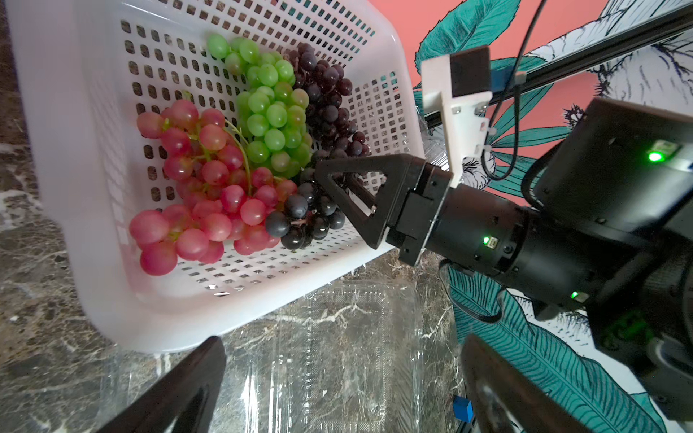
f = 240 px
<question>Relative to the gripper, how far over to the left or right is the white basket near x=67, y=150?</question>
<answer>left: 10.1 cm</answer>
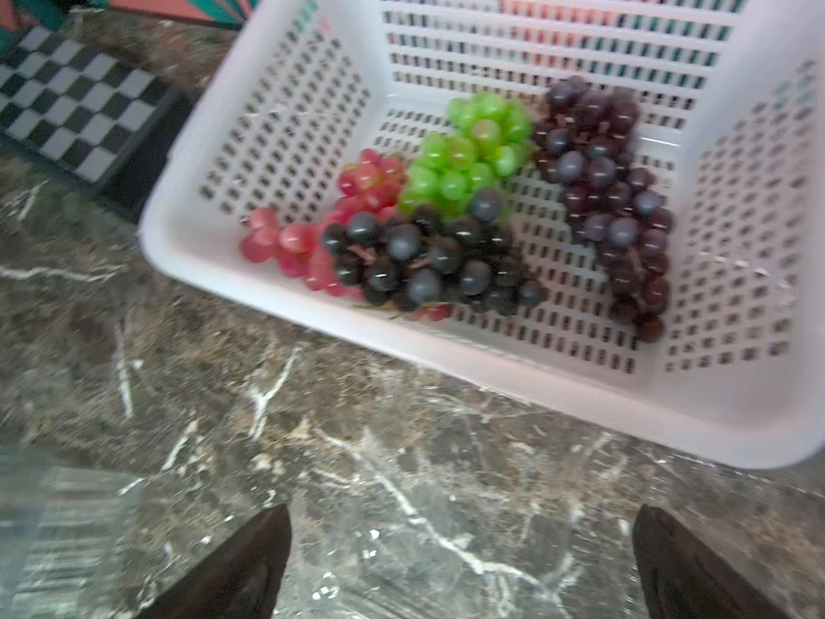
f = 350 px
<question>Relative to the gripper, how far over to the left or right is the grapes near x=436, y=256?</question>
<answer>left: 1.3 cm</answer>
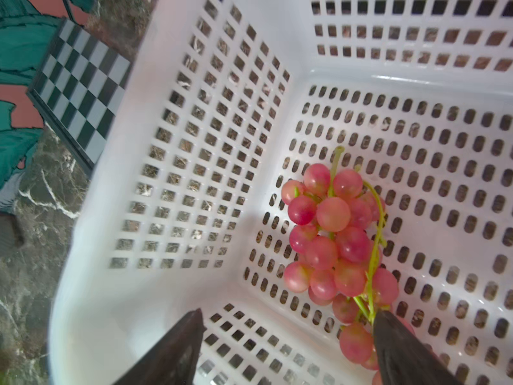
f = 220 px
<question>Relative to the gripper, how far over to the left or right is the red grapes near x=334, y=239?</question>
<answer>right: 2.8 cm</answer>
